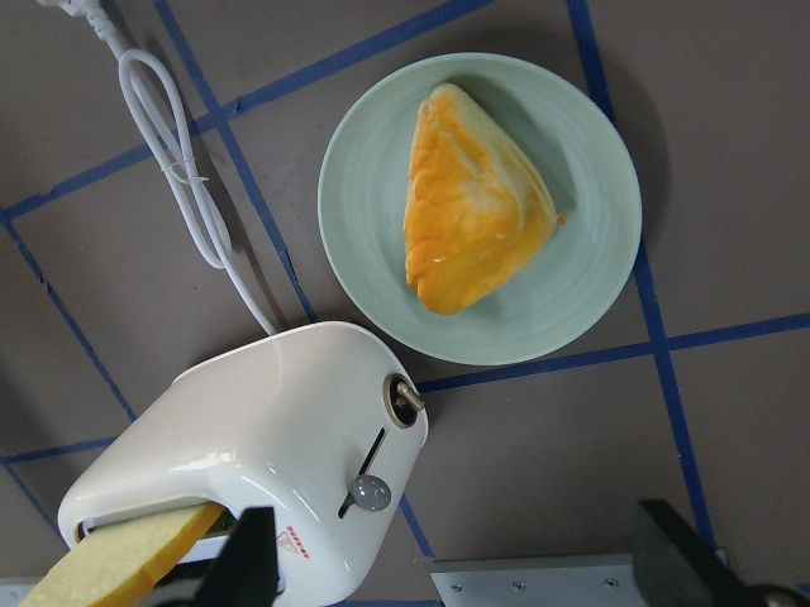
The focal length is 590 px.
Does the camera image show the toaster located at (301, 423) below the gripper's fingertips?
No.
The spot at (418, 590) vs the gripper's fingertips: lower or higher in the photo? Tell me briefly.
In the photo, the spot at (418, 590) appears lower than the gripper's fingertips.
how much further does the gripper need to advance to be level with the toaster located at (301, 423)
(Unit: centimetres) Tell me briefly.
Still 17.9 cm.
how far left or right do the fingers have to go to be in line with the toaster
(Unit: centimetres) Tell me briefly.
From here, 7.4 cm left.
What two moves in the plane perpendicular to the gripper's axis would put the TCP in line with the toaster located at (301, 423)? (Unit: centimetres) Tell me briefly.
Move 7.4 cm left and 2.7 cm down.
